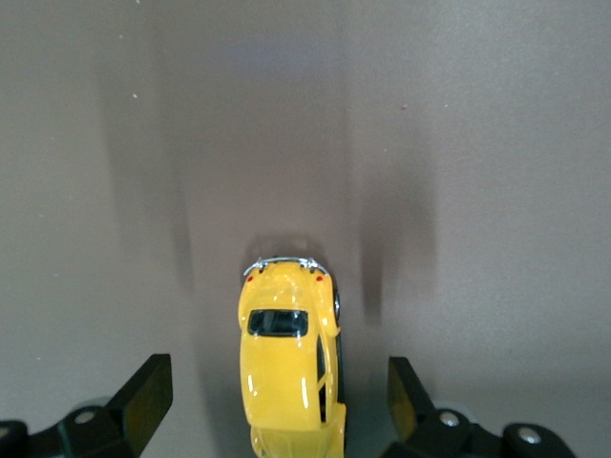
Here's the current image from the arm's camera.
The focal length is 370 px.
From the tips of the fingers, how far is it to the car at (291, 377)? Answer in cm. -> That's about 0.9 centimeters.
